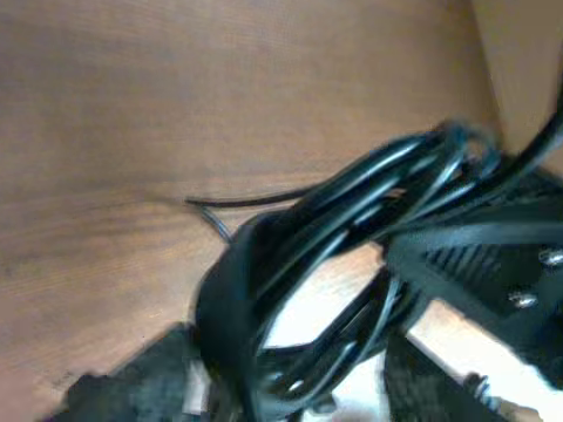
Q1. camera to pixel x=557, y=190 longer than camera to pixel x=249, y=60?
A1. No

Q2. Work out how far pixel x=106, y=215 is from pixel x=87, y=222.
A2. 14 millimeters

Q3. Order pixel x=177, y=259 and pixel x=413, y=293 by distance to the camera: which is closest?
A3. Pixel x=413, y=293

